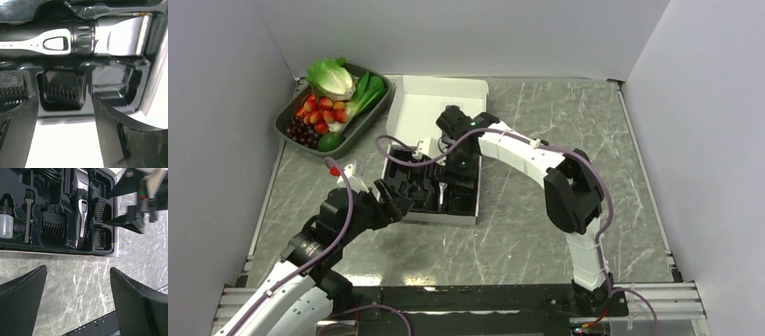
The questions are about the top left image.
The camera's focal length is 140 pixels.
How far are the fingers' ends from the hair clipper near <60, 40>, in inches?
2.5 in
